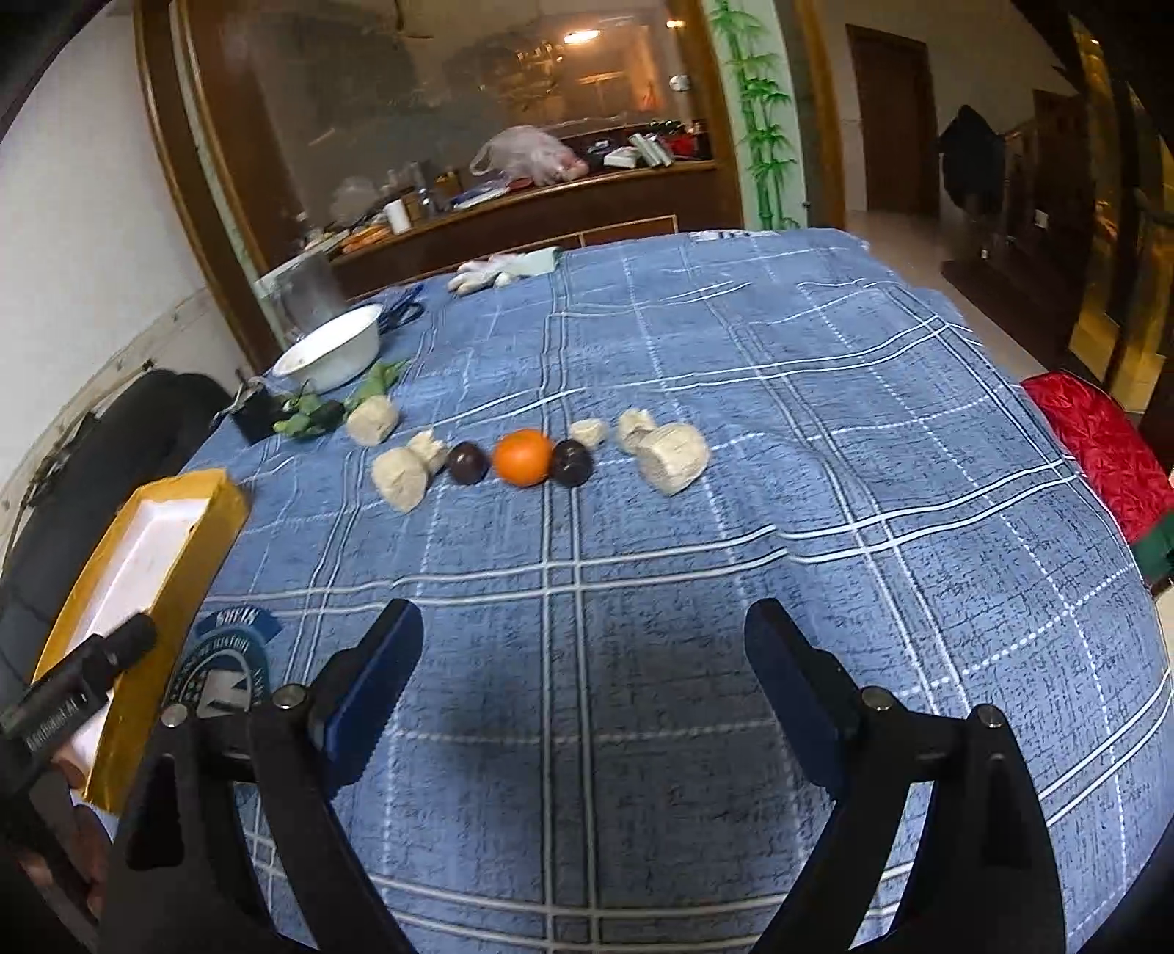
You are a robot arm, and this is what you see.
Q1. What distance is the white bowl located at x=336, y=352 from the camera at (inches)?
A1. ~16.3 in

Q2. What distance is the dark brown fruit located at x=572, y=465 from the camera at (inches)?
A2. ~9.7 in

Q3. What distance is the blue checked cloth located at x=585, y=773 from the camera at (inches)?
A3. ~5.6 in

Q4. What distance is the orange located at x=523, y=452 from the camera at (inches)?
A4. ~10.0 in

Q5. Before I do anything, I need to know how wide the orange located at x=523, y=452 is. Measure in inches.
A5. ~1.3 in

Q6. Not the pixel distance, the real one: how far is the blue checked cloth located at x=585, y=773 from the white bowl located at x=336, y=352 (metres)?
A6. ~0.450 m

